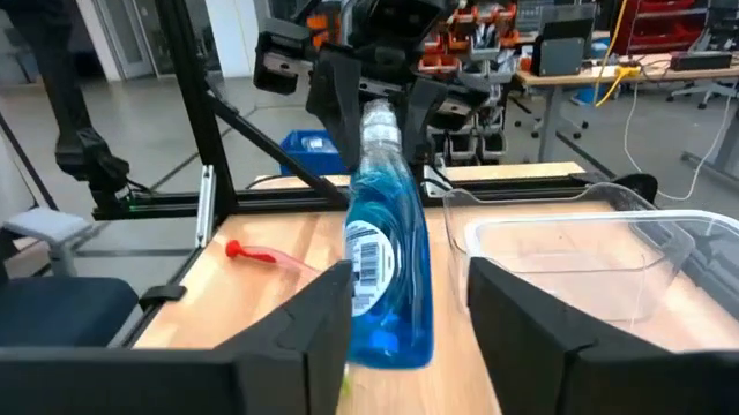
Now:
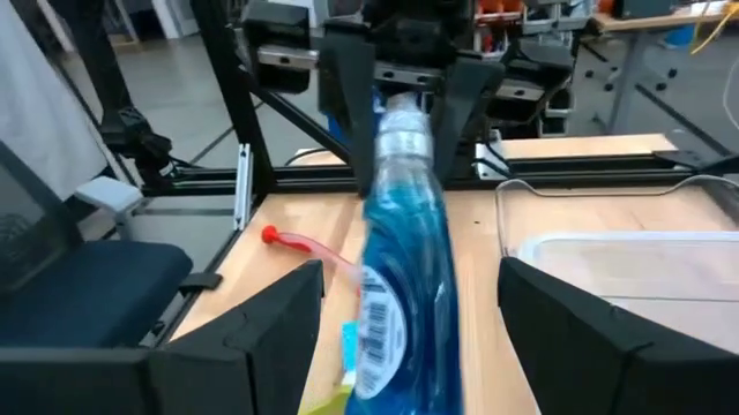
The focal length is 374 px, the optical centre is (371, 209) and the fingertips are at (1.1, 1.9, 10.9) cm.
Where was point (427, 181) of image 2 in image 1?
[400, 160]
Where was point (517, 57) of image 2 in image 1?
[454, 83]
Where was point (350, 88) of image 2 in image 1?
[341, 90]
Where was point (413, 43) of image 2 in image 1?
[386, 63]
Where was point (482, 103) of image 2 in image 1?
[430, 113]
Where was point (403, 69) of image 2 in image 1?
[374, 83]
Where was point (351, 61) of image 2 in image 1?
[342, 71]
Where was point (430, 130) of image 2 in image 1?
[398, 128]
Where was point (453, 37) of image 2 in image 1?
[410, 64]
